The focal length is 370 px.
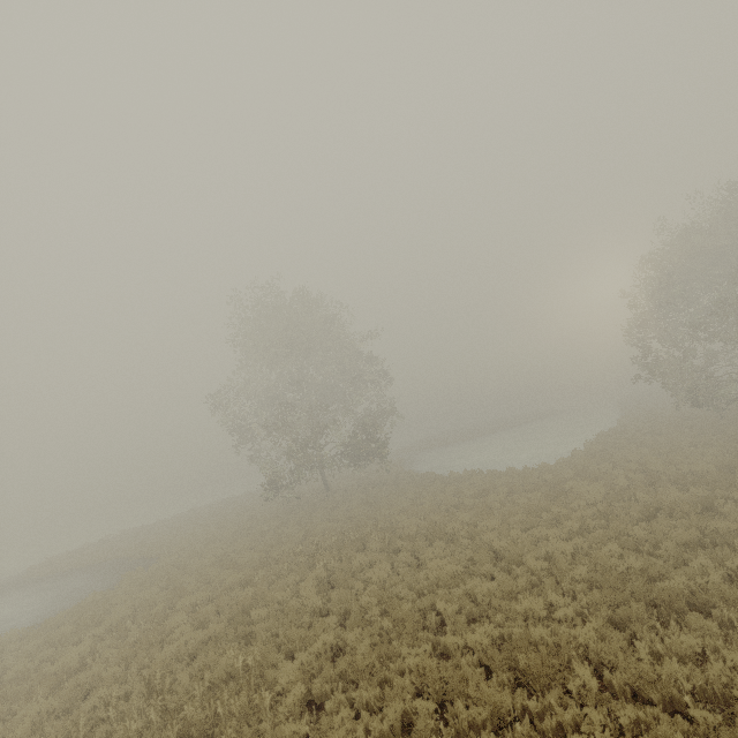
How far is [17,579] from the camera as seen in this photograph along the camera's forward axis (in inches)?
1085

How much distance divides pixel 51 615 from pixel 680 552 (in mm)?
25554

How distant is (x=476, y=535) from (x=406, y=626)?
6.00 m

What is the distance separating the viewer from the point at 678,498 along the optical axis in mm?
13156

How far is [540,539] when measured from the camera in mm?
12805

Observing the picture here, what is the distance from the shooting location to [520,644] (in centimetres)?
729

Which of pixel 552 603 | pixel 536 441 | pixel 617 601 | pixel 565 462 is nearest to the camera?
pixel 617 601

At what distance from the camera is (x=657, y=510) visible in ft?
43.1

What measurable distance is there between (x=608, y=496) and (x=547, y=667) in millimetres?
10428

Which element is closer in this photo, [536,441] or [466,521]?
[466,521]

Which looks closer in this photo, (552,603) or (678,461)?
(552,603)

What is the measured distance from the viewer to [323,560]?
14383 millimetres

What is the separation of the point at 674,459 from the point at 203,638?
21650 millimetres

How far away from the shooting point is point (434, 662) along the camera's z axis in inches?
279

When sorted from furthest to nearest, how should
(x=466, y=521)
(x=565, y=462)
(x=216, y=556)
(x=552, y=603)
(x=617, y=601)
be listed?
1. (x=565, y=462)
2. (x=216, y=556)
3. (x=466, y=521)
4. (x=552, y=603)
5. (x=617, y=601)

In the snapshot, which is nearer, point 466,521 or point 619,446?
point 466,521

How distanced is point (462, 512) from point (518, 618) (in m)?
9.40

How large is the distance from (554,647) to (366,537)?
34.7 feet

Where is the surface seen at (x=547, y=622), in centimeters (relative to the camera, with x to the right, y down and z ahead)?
(403, 572, 834)

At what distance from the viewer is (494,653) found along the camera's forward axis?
7.39 metres

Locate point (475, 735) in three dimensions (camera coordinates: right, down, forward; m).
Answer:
(1.78, 6.10, 6.15)

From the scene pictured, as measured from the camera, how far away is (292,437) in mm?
26016
